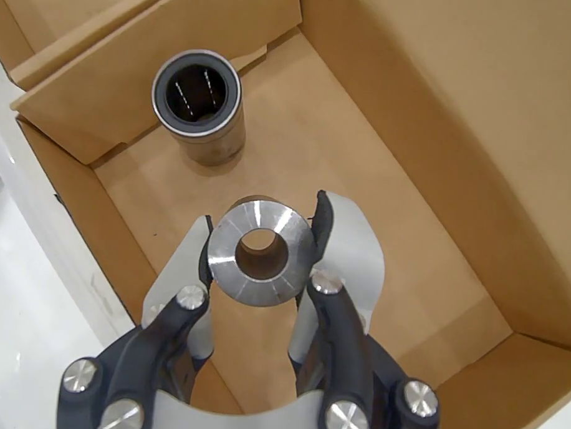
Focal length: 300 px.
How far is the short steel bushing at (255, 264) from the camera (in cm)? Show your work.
True span: about 3.9 cm
Edges: (237, 301), (285, 205)
Span in the image = sqrt((285 - 237)^2 + (301 - 205)^2) = 107 px
Distance = focal length * true span / span in the image = 300 * 3.9 / 107 = 10.9 cm
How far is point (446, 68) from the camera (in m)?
0.147
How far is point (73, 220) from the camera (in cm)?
16.7
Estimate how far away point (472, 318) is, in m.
0.207
